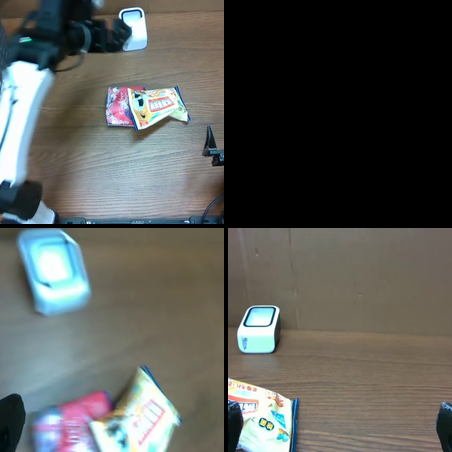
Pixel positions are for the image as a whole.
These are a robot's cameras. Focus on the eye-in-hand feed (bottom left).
Q: In the end effector's frame, what displacement reaches the yellow packet seen at (140, 410)? Use centimeters. Use signs: + is right and up and forward.
A: [0.2, -23.6, 22.2]
Q: fingers to the white scanner seen at (52, 269) how far
Use centimeters.
A: 35.0
